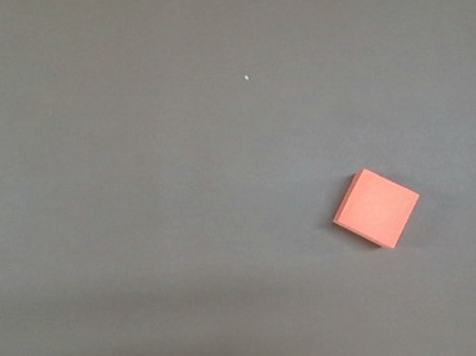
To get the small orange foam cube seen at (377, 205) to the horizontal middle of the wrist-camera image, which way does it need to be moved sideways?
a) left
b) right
a) left
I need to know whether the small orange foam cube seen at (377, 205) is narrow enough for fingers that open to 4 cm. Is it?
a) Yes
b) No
b) No
